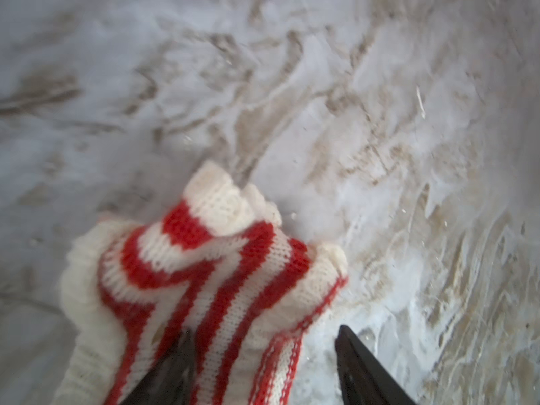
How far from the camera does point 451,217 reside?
159 mm

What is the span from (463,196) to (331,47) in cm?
13.3

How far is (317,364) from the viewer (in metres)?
0.120

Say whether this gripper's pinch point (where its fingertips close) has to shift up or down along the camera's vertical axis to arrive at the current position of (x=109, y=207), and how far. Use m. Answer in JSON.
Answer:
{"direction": "up", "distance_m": 0.053}

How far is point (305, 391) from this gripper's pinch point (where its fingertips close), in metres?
0.052

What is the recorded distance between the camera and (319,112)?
0.399ft

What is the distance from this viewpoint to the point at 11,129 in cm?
7.7

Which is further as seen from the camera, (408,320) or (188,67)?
(408,320)

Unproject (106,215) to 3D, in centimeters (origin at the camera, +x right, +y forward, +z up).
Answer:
(-6.3, 8.7, -0.5)

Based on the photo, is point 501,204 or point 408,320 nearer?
point 408,320

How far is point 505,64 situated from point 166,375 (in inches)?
10.98

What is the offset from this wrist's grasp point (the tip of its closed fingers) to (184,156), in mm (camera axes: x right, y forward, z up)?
(-33, 6, 73)

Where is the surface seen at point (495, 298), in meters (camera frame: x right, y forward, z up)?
(0.175, 0.179, -0.070)

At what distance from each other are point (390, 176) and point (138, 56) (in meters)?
0.139

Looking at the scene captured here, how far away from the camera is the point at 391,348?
14.0cm

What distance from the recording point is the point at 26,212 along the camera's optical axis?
0.078 m

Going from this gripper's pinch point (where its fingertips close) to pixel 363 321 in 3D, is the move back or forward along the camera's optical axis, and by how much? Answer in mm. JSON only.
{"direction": "forward", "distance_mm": 40}

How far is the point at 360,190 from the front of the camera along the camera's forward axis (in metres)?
0.131

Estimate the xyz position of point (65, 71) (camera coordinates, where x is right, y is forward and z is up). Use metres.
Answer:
(-0.074, 0.083, 0.044)

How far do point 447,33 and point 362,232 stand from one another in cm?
13.7

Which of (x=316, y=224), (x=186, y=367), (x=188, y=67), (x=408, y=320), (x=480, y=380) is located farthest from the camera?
(x=480, y=380)

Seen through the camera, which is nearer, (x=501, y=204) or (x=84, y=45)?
(x=84, y=45)

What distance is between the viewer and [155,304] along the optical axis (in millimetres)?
72

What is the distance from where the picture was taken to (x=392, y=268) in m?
0.140

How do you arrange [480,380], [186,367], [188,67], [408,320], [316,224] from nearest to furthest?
1. [186,367]
2. [188,67]
3. [316,224]
4. [408,320]
5. [480,380]

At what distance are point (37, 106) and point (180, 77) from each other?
5.0cm

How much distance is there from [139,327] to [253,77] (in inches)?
4.17
